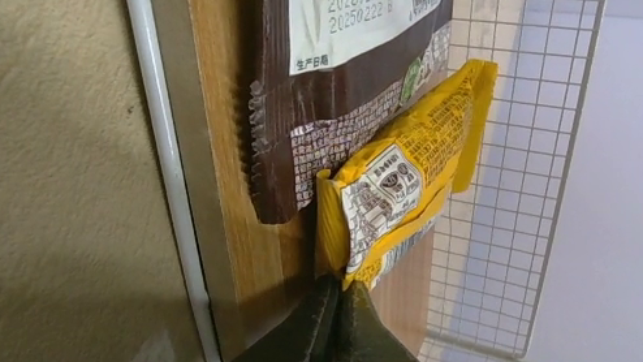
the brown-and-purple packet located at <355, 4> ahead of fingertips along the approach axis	2.9 centimetres
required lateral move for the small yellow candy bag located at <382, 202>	right
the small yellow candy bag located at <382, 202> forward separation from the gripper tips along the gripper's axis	1.3 centimetres
